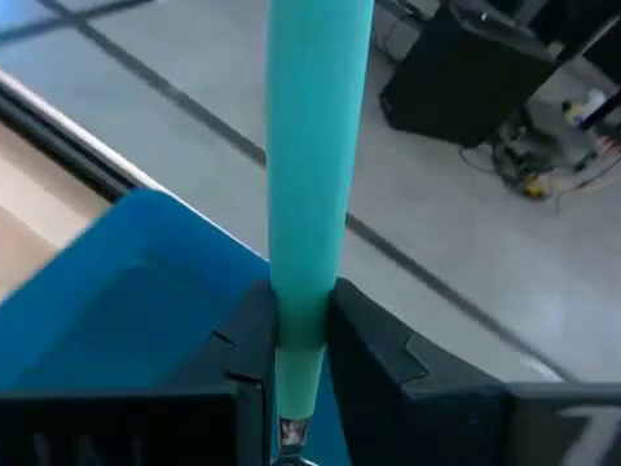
Operator: In three-dimensional space, how far apart are pixel (x=540, y=130) and pixel (x=524, y=106) in meters? Number only.
Robot: 0.19
Operator: Tell me the distance from the viewpoint to pixel (x=377, y=201). Measure in meters. Number only.
Robot: 1.84
Operator: Find which of pixel (x=490, y=86) and pixel (x=53, y=233) lies farther from the camera.
Robot: pixel (x=490, y=86)
Operator: Pixel (x=199, y=126) or pixel (x=540, y=130), which one's closer?
Robot: pixel (x=199, y=126)
Operator: Which of the two, pixel (x=318, y=102) or pixel (x=524, y=106), is further from the camera?
Robot: pixel (x=524, y=106)
Operator: Now find how far pixel (x=53, y=233) is from pixel (x=490, y=86). Measure in meters. Number only.
Robot: 2.24
Operator: distance pixel (x=199, y=126) and pixel (x=377, y=201)
Measure in meters. Number only.
Robot: 0.80
